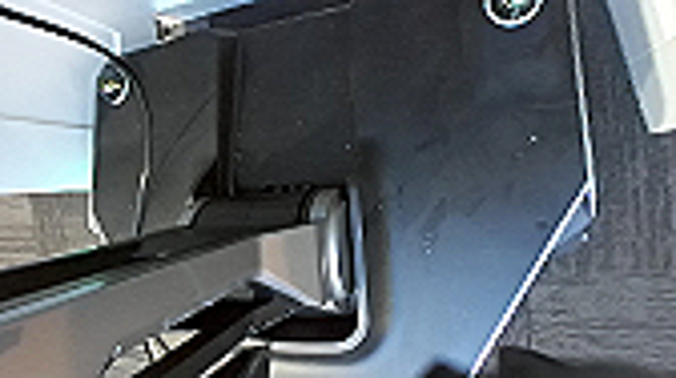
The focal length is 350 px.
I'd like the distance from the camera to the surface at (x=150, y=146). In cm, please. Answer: It's 51.3 centimetres away.
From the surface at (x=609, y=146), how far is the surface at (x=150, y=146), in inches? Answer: 29.0 inches or so.
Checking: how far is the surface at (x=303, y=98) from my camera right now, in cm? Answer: About 48.0 centimetres.
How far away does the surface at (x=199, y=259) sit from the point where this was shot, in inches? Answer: Around 7.9 inches.
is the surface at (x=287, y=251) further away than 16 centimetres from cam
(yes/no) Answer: yes
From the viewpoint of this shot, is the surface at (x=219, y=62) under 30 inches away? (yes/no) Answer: yes
